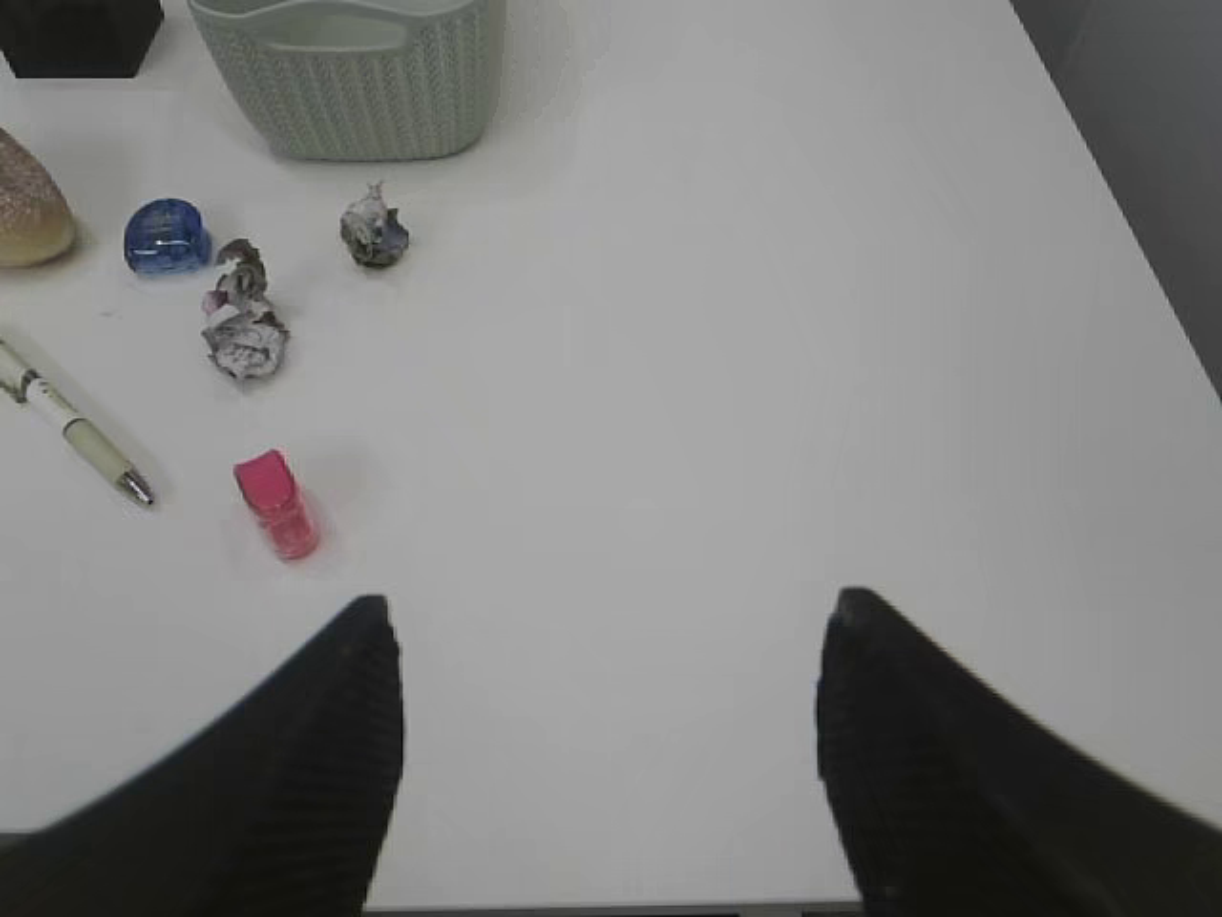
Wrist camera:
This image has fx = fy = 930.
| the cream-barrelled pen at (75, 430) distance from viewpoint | 39.6 cm |
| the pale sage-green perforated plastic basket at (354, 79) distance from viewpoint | 46.7 cm |
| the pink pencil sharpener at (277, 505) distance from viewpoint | 34.6 cm |
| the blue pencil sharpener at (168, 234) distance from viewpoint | 46.1 cm |
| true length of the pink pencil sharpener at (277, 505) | 4.3 cm |
